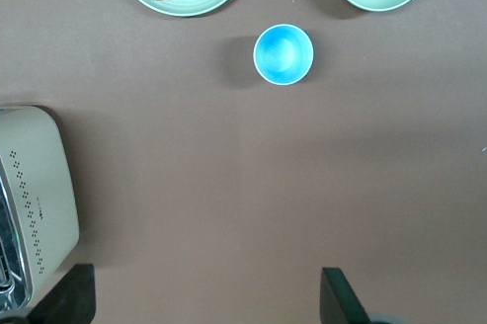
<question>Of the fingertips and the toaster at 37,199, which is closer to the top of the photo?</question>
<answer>The toaster at 37,199.</answer>
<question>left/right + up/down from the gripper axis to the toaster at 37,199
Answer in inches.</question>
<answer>9.6 inches to the left and 1.5 inches down.</answer>
